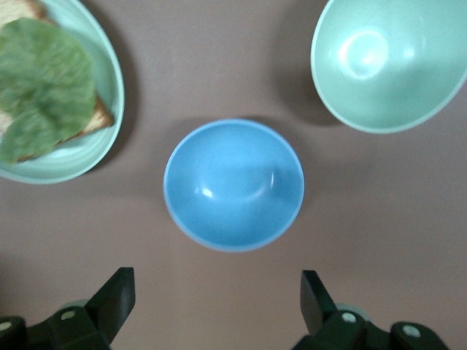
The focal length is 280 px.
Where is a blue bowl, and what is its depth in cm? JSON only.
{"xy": [234, 182], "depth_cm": 31.8}
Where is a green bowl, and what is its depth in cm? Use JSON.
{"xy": [390, 58], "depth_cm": 27.8}
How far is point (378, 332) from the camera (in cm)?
10.4
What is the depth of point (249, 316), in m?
0.396
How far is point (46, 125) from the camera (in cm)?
26.5
